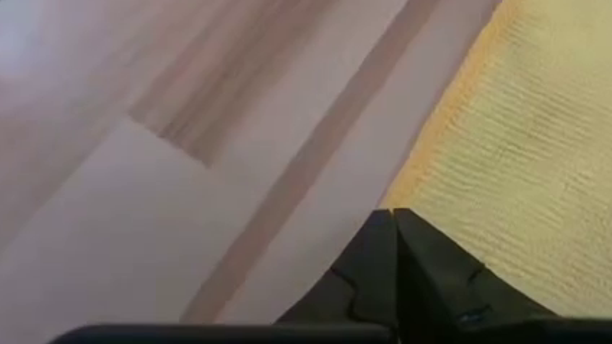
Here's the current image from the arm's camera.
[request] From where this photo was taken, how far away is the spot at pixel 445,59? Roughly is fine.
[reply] 5 inches
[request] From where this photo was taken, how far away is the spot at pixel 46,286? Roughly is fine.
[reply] 4 inches
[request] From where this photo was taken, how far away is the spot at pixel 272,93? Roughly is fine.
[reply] 5 inches
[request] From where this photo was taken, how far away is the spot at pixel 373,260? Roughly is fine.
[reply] 3 inches
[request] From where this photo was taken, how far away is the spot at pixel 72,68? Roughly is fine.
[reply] 5 inches
